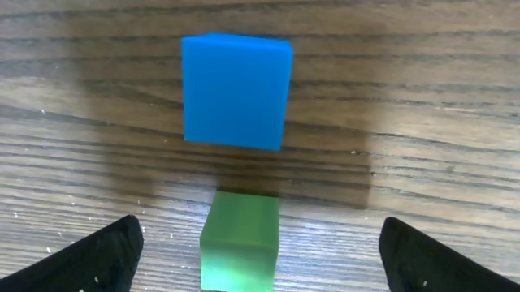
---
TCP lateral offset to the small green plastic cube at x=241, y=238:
6 mm left
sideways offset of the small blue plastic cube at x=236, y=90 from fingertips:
6 mm left
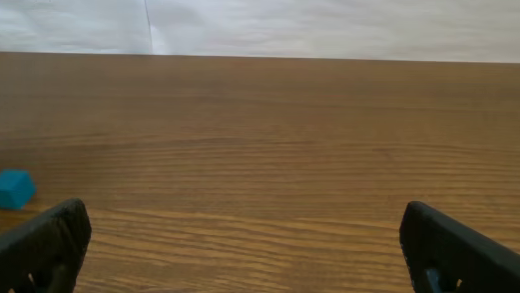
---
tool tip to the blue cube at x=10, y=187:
310 mm
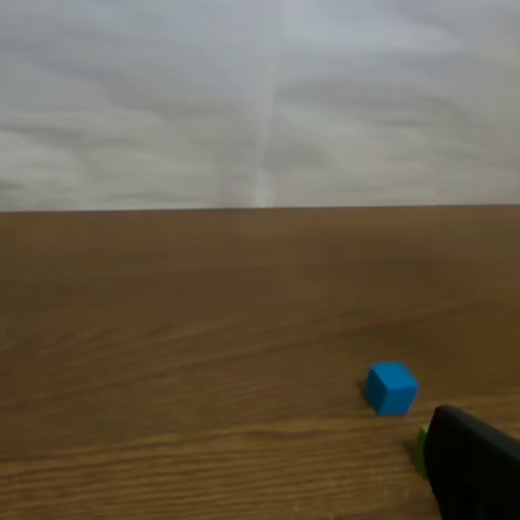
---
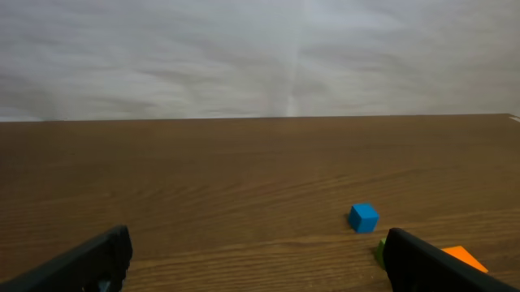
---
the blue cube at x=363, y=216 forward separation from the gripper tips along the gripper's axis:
200 mm
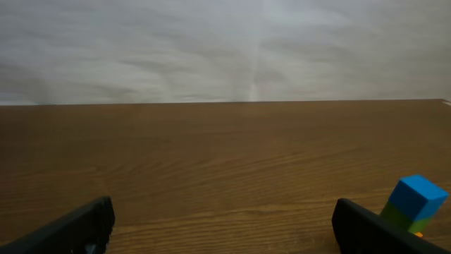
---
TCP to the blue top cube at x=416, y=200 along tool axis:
103 mm
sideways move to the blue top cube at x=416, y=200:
180 mm right
